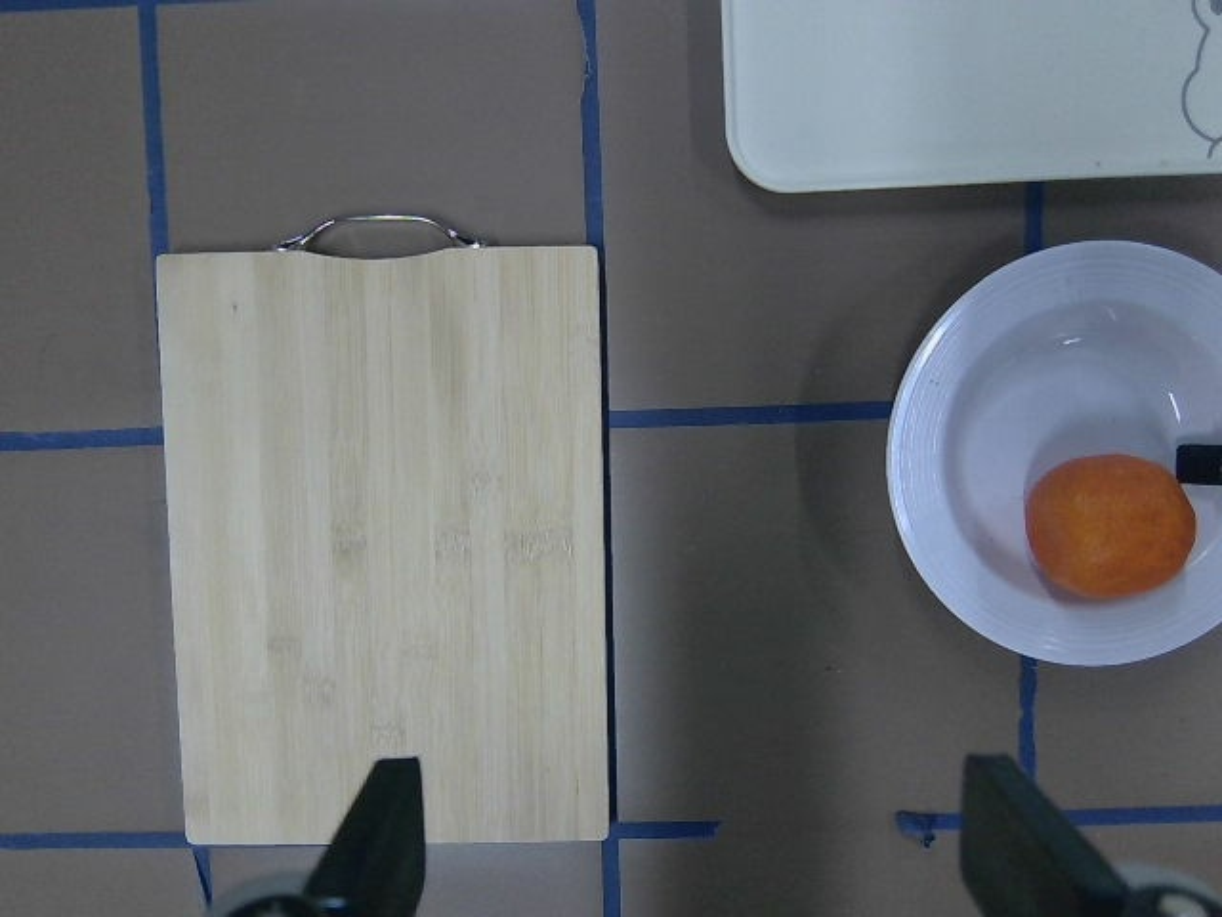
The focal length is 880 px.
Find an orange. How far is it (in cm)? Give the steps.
Position in the image: (1110, 516)
Opposite edges: (1110, 455), (1110, 597)
Size in the image = 597 - 455 = 142 px
Real size ≈ 7.2 cm
Depth = focal length × real size / size in the image = 880 × 7.2 / 142 = 44.6 cm
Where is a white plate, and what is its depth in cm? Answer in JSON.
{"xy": [1083, 352], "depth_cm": 48.1}
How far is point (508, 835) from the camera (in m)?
0.51
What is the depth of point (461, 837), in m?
0.51
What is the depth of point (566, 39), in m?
0.48
